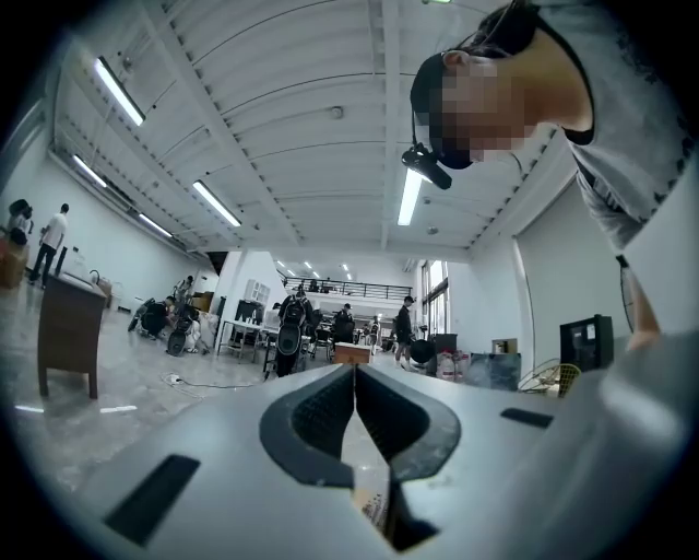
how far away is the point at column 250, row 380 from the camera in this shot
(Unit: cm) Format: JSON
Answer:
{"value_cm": 202}
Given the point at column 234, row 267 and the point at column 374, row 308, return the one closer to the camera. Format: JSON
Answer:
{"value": "point at column 234, row 267"}
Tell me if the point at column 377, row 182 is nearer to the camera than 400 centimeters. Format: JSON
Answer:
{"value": true}
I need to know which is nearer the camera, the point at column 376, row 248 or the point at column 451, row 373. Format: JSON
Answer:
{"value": "point at column 451, row 373"}
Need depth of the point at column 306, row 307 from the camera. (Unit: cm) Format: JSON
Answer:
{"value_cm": 276}
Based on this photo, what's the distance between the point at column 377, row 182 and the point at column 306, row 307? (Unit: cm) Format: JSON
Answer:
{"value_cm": 227}
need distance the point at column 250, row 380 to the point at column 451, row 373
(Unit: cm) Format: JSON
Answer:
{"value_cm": 328}
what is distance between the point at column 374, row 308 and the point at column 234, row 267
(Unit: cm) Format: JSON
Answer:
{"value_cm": 483}
